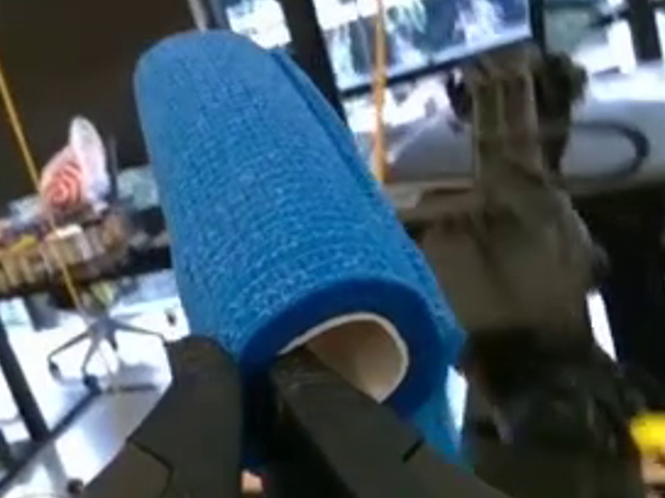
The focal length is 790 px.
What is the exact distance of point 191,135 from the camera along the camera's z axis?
14.1 centimetres

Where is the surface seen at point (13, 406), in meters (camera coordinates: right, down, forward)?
(-1.459, 0.729, 3.424)

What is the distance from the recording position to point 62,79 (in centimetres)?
346.9

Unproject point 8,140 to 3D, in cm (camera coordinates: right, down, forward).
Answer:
(-163.3, -55.2, 377.0)

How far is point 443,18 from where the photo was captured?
2992mm

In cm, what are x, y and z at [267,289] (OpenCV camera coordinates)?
(-0.9, 0.5, 10.6)

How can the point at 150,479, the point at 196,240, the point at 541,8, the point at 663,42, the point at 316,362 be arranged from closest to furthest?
the point at 150,479 → the point at 316,362 → the point at 196,240 → the point at 541,8 → the point at 663,42

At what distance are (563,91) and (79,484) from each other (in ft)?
8.491

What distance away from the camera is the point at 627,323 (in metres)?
1.087

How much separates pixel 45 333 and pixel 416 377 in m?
4.122

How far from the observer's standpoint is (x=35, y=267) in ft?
7.665

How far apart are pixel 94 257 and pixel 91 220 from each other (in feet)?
0.620

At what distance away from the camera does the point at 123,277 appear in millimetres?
2303

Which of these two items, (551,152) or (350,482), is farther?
(551,152)

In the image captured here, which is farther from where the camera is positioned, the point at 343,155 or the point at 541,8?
the point at 541,8

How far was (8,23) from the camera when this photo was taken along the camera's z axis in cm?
343.0

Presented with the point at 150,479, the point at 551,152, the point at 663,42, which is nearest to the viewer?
the point at 150,479

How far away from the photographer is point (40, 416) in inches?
124.73

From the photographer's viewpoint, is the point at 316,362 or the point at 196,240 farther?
the point at 196,240

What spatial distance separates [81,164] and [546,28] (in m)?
2.745

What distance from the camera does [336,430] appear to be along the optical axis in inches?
3.13

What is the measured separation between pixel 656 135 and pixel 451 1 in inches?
78.77

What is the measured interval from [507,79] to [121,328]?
3.345 m
